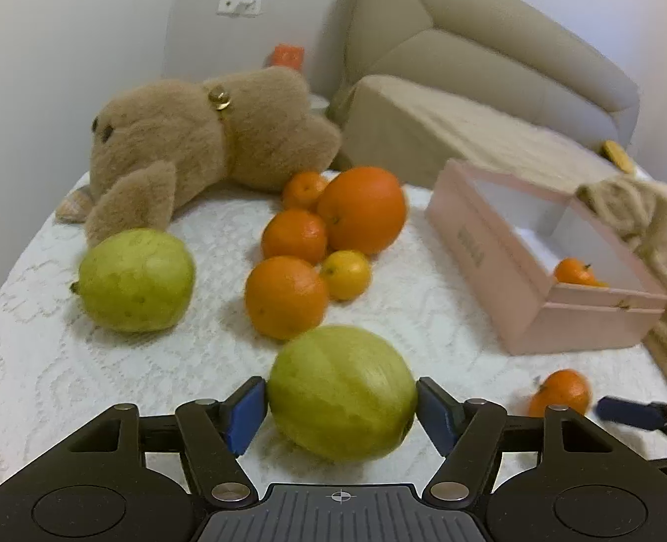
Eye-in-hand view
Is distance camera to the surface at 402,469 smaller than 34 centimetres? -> yes
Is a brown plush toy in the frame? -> yes
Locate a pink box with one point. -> 488,260
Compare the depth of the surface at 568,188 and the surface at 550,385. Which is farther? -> surface at 568,188
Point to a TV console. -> not visible
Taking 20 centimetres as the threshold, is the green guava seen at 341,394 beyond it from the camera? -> no
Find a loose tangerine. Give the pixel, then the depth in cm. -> 565,391, 17.8 centimetres
